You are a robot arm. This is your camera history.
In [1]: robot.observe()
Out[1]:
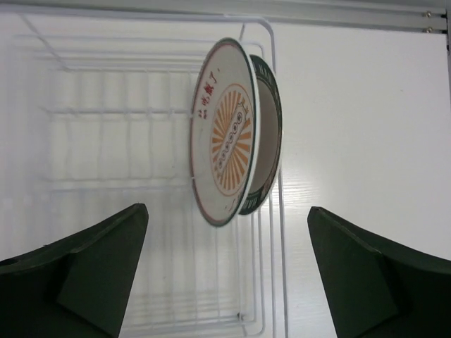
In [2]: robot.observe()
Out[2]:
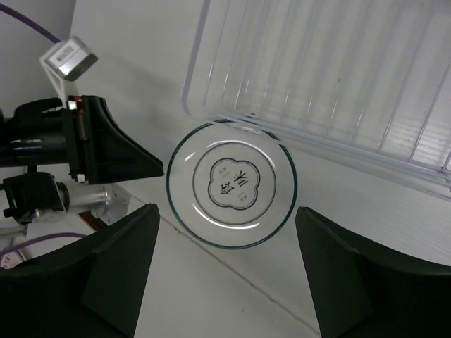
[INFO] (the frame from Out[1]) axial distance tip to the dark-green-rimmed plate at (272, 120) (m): 0.111
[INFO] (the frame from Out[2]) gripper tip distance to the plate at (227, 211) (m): 0.281
